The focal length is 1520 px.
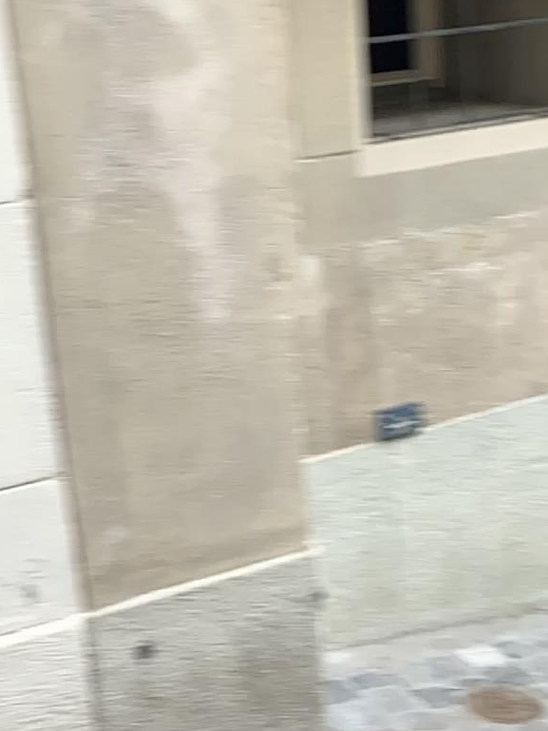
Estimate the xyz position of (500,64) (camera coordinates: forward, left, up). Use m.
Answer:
(3.81, -0.57, 0.77)

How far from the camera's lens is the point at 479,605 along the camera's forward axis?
12.1 feet

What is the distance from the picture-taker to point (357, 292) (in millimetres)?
3290

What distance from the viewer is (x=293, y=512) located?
2.83 metres

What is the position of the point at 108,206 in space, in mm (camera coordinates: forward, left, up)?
(2557, 273, 264)

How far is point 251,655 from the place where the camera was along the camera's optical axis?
9.34 ft

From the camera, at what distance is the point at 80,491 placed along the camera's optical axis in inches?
104

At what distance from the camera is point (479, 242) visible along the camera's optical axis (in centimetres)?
342

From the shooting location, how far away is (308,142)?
310 centimetres

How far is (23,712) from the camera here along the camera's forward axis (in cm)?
268

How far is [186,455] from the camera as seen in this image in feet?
8.91
